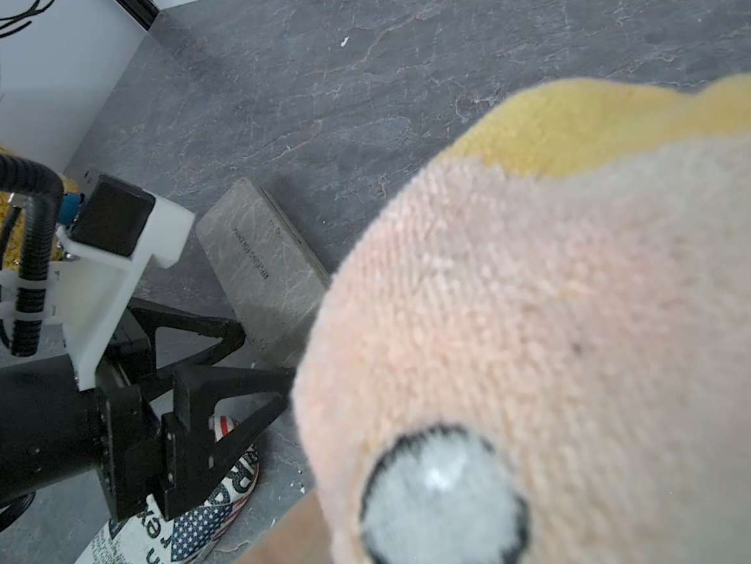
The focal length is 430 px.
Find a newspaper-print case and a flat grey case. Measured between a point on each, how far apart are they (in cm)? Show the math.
Newspaper-print case: pixel (154, 542), depth ≈ 27.2 cm
Flat grey case: pixel (263, 268), depth ≈ 33.6 cm
Gap across the image ≈ 16.6 cm
Depth gap = 33.6 - 27.2 = 6.4 cm
Distance = √(gap across the image² + depth gap²) = √(16.6² + 6.4²) = 17.8 cm
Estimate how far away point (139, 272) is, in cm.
21.2
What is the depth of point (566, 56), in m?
0.34
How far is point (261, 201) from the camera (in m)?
0.37
